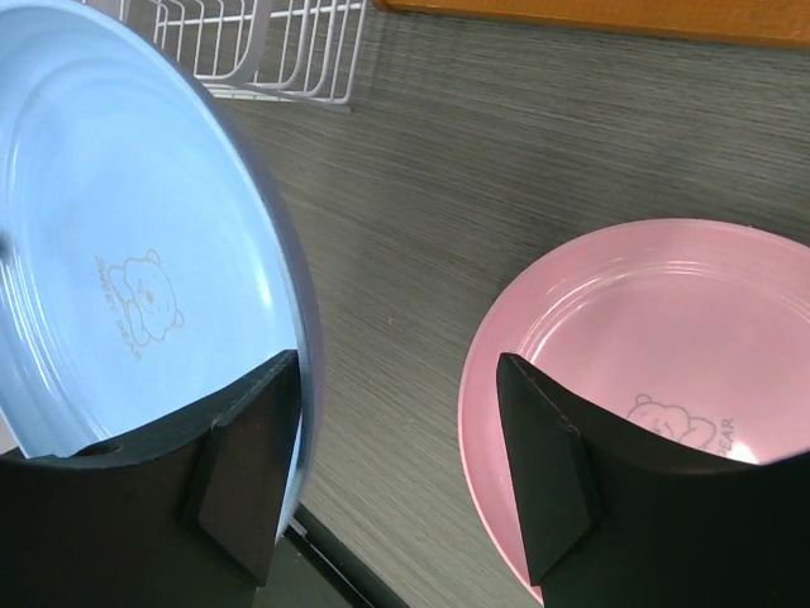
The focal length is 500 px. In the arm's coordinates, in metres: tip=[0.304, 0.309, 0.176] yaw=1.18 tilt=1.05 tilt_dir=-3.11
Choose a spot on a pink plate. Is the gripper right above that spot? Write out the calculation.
Pink plate: pixel (673, 322)
Spot straight below the gripper: (550, 347)
Offset right in the picture ≈ 0.058 m
Offset up in the picture ≈ 0.013 m
Picture right, in the arm's axes = (cos(yaw), sin(yaw)) = (cos(1.18), sin(1.18)) = (0.381, 0.925)
Picture up, in the arm's axes = (-sin(yaw), cos(yaw)) = (-0.925, 0.381)
Move = offset right × picture right + offset up × picture up = 0.058 × (0.381, 0.925) + 0.013 × (-0.925, 0.381) = (0.010, 0.059) m
Goal = tip + move = (0.304, 0.309) + (0.010, 0.059) = (0.314, 0.368) m
Length of the move = √(0.010² + 0.059²) = 0.060 m
Lined up (within 0.02 m)? 0.060 ≥ 0.02, so no
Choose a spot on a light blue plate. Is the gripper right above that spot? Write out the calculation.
Light blue plate: pixel (156, 272)
Spot straight below the gripper: (550, 347)
Offset right in the picture ≈ -0.084 m
Offset up in the picture ≈ 0.029 m
Picture right, in the arm's axes = (cos(yaw), sin(yaw)) = (cos(1.18), sin(1.18)) = (0.381, 0.925)
Picture up, in the arm's axes = (-sin(yaw), cos(yaw)) = (-0.925, 0.381)
Move = offset right × picture right + offset up × picture up = -0.084 × (0.381, 0.925) + 0.029 × (-0.925, 0.381) = (-0.059, -0.067) m
Goal = tip + move = (0.304, 0.309) + (-0.059, -0.067) = (0.245, 0.242) m
Length of the move = √((-0.059)² + (-0.067)²) = 0.089 m
Lined up (within 0.02 m)? 0.089 ≥ 0.02, so no
